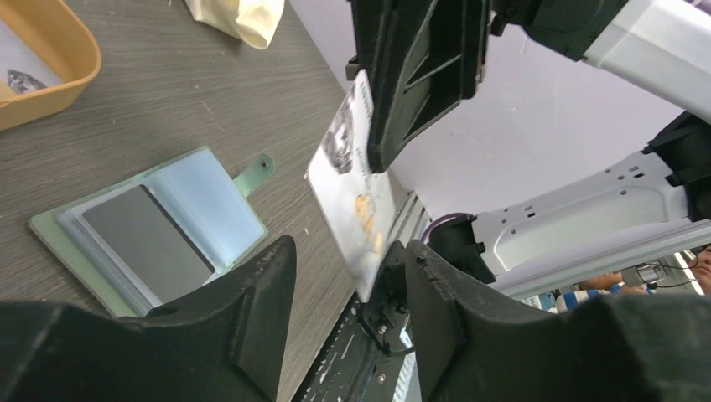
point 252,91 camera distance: 45 cm.
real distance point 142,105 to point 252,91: 16 cm.
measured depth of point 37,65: 24 cm.
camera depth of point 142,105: 31 cm.
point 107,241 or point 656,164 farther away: Point 656,164.
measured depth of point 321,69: 67 cm.
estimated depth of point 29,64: 24 cm.
